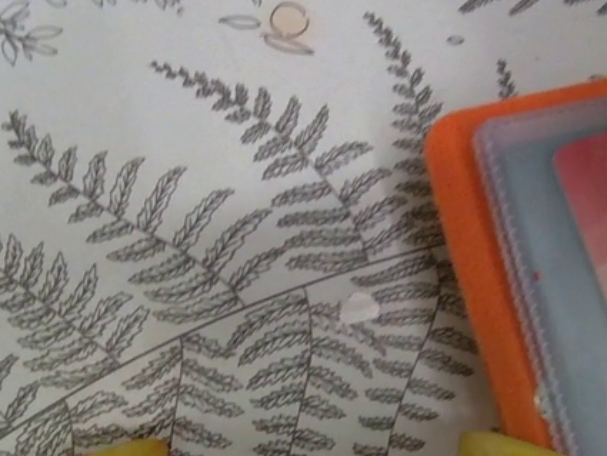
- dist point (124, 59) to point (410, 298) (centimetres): 7
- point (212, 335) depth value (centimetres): 10
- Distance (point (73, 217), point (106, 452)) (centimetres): 4
